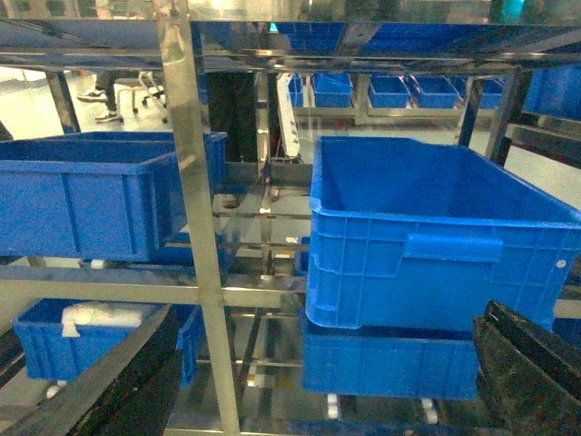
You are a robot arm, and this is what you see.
How far off are the gripper fingertips from the blue box near (x=428, y=233)? Use a full sentence.
=> The blue box near (x=428, y=233) lies roughly 335 millimetres from the fingertips.
